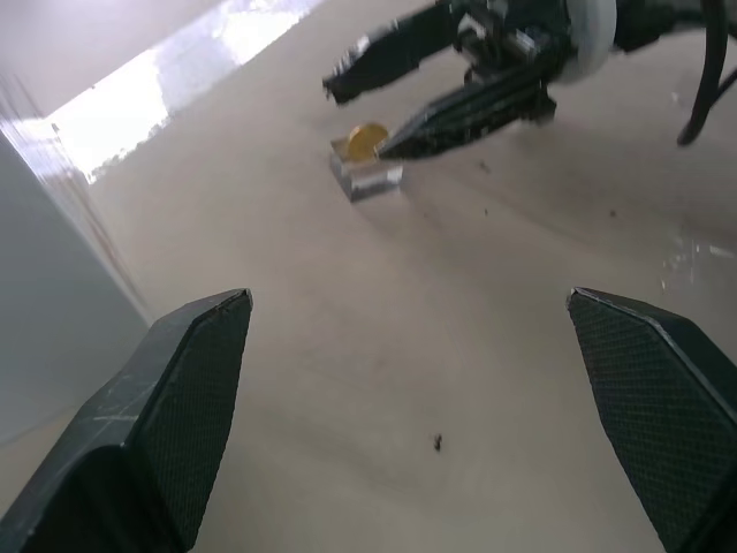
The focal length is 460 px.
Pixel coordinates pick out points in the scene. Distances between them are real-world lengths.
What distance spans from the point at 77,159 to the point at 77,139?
0.016m

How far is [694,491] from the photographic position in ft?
0.203

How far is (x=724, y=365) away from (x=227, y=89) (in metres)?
0.285

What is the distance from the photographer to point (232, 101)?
0.270 m

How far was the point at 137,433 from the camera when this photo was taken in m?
0.056

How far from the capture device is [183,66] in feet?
0.957

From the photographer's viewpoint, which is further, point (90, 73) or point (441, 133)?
point (90, 73)

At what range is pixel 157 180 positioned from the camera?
0.234m

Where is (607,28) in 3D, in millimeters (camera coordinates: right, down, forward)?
(99, -104, 186)

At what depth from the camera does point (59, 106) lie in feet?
0.867

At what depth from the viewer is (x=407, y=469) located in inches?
6.29

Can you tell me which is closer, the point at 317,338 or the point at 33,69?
the point at 317,338

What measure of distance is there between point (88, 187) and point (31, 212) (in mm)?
143

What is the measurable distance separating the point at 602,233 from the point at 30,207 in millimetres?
236

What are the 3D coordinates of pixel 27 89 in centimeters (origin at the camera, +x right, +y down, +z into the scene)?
(-20.6, -11.4, 27.0)

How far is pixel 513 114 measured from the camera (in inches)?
7.78

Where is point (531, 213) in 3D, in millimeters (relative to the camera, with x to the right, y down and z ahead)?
(85, -33, 236)

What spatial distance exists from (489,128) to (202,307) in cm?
16.1

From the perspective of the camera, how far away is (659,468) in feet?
0.229

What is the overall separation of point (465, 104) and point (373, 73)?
6.5 centimetres

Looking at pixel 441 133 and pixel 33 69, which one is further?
pixel 33 69
